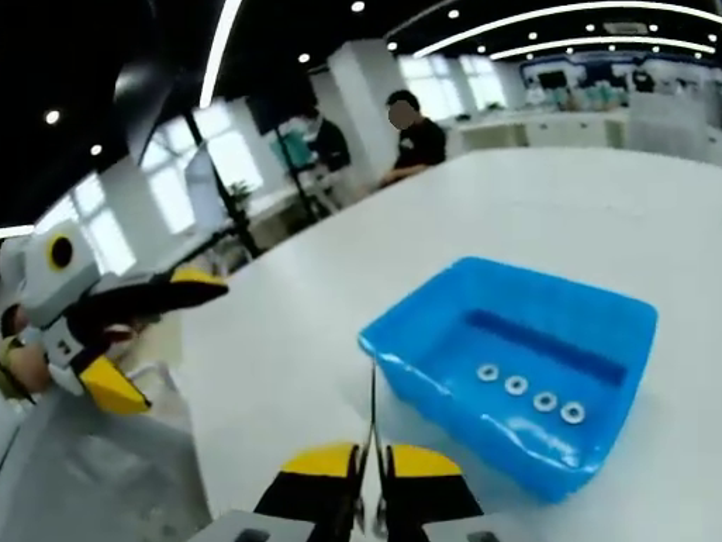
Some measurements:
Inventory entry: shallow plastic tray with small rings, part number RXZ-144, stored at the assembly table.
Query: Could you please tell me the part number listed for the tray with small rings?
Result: The part number listed is RXZ-144.
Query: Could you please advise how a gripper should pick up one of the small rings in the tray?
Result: Pinch it gently by its outer edge.
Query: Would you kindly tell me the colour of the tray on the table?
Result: The tray is blue.
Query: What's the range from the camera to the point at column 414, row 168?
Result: around 186.9 cm
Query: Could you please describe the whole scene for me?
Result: A blue tray with four small pale rings in it sits on a large white table, with a gripper's black and yellow fingers in front of it. Another black and yellow gripper is visible at the left. People, windows and ceiling lights can be seen in the room behind.
